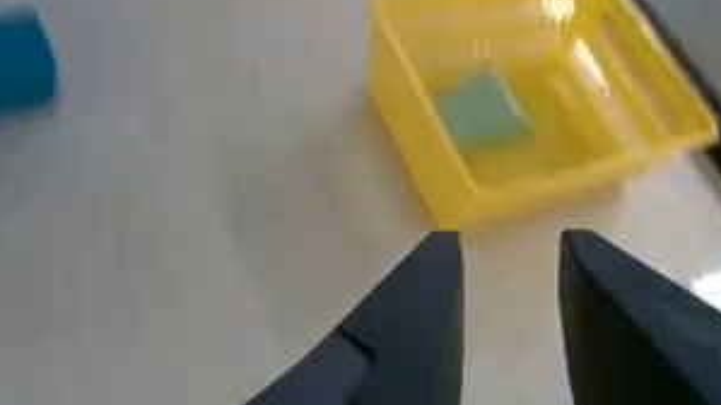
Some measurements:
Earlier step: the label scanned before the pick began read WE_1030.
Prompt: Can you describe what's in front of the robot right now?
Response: A yellow open-topped container with a pale green-blue object inside sits on a light, smooth surface. A blue object is partly visible at the upper left, and the dark gripper fingers reach in from the bottom. The picture is somewhat blurry.

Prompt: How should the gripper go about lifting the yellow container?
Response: Grip it by one of its upper edges and keep it level so nothing inside tips out.

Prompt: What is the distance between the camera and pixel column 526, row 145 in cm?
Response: 40.3 centimeters

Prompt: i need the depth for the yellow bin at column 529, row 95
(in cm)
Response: 42.2 centimeters

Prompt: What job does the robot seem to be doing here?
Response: Probably sorting objects into a container

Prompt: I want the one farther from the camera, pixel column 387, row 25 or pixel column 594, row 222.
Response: pixel column 594, row 222

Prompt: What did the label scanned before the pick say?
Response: WE_1030

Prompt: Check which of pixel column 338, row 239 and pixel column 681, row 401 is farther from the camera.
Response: pixel column 338, row 239

